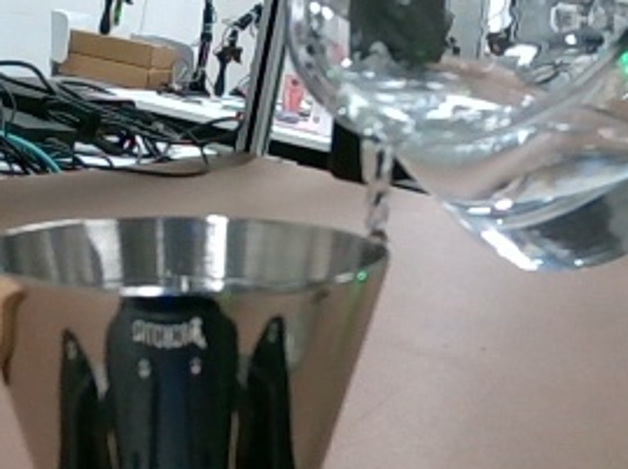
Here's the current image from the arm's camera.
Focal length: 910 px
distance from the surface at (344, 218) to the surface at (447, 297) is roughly 0.285 m
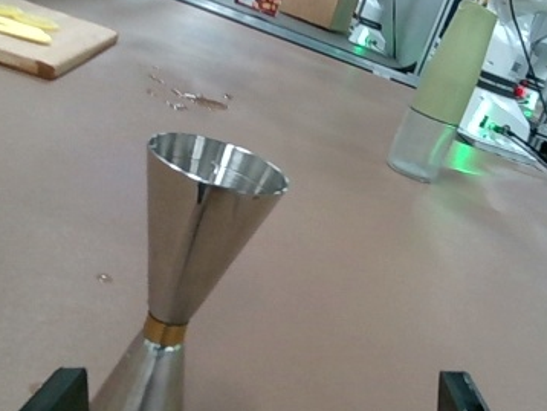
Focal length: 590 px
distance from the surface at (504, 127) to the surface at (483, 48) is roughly 0.561 m
